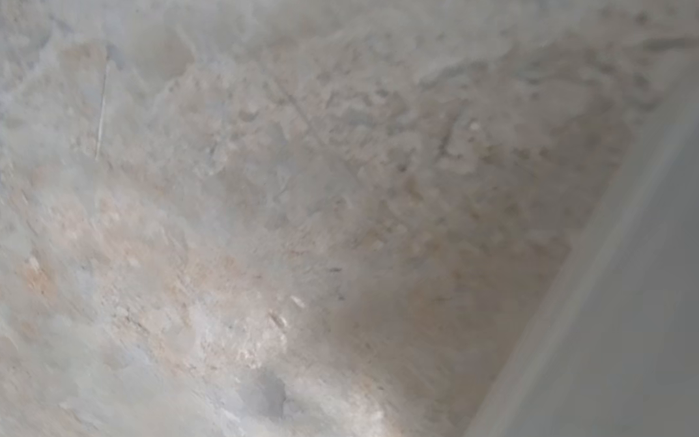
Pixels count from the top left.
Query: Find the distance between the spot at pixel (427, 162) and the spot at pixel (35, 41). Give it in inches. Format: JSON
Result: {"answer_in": 4.1}
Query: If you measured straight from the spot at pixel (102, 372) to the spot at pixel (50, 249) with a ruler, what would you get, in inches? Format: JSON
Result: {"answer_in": 1.6}
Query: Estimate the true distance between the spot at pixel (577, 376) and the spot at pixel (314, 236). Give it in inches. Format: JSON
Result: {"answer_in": 2.4}
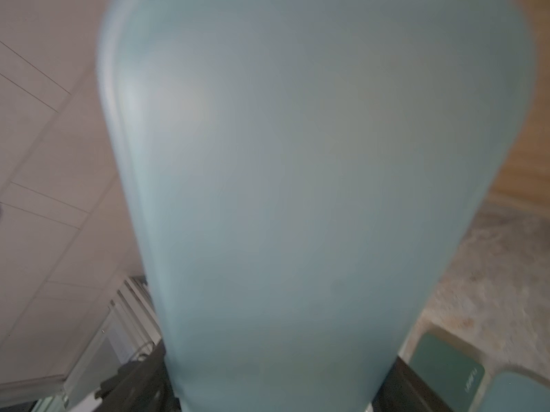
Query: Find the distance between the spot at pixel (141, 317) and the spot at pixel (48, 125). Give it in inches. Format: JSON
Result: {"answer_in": 16.8}
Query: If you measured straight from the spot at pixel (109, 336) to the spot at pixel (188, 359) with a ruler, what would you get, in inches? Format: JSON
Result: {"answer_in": 27.3}
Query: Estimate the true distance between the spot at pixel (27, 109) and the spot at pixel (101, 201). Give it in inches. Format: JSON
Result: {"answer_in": 7.8}
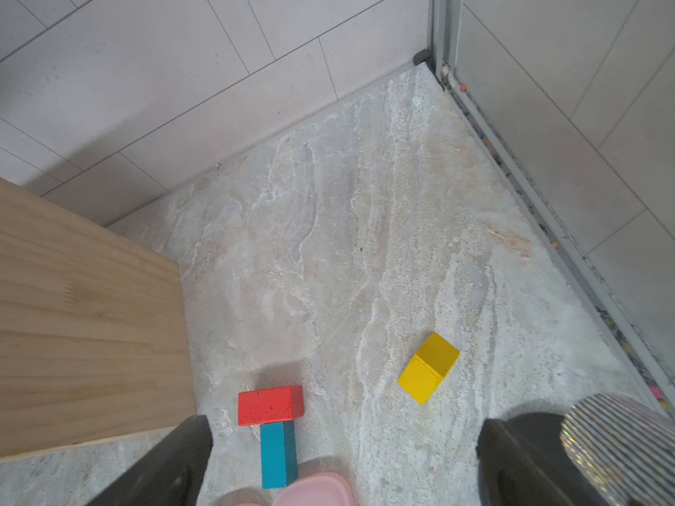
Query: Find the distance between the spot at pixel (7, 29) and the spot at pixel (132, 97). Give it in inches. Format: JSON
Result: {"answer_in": 4.0}
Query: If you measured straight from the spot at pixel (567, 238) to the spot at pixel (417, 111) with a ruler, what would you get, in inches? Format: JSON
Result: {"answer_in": 8.9}
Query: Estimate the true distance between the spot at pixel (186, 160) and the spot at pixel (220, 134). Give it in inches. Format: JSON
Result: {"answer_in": 2.7}
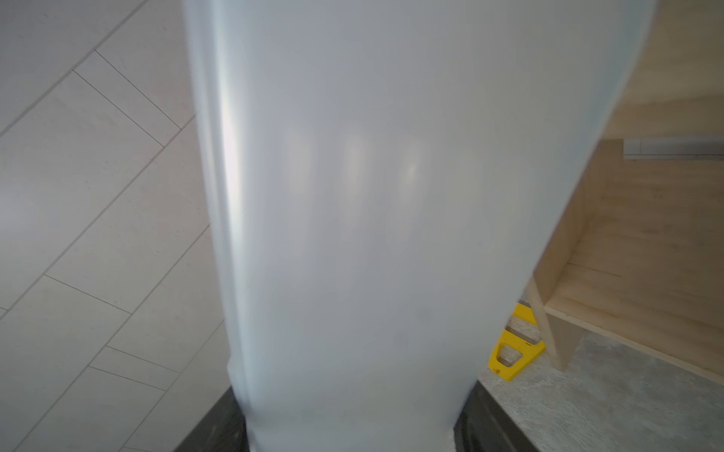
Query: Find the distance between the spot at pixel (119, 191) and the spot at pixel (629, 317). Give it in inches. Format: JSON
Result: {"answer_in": 25.3}
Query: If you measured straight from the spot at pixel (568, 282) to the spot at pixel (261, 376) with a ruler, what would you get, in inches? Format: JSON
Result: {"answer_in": 12.7}
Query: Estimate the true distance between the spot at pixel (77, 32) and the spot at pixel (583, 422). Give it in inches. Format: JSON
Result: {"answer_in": 32.9}
